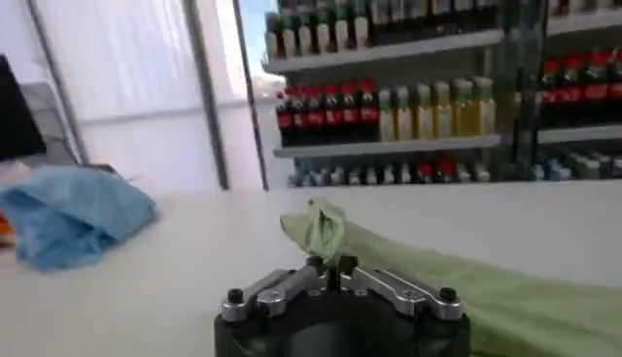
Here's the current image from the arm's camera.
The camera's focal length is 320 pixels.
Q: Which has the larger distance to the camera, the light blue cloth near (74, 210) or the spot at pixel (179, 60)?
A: the spot at pixel (179, 60)
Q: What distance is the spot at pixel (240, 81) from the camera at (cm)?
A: 201.0 cm
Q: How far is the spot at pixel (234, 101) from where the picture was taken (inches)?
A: 81.6 in
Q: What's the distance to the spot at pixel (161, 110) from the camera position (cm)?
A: 219.9 cm
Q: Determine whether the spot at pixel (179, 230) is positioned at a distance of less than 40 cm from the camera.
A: nope
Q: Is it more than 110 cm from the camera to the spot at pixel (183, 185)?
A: yep
